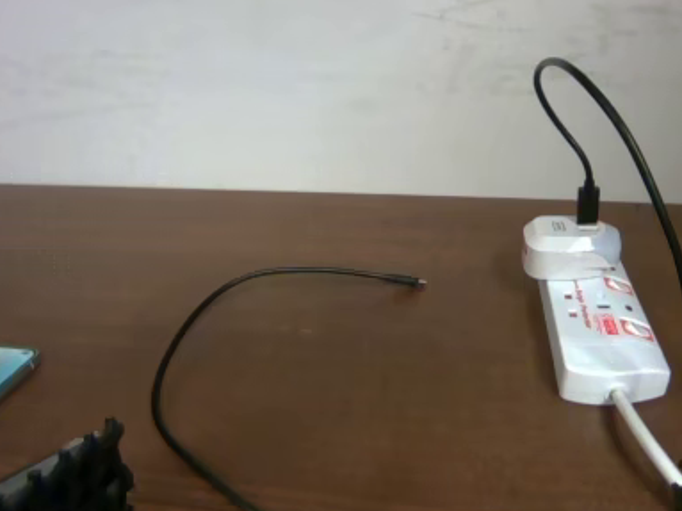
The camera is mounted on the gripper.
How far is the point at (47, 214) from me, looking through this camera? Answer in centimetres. 62.5 cm
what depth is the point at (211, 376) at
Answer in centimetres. 38.1 cm
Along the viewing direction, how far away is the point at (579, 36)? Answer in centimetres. 51.5 cm
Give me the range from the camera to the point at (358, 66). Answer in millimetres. 571 mm
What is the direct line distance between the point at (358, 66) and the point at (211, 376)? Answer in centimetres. 34.0 cm
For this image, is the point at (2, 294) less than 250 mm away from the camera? no
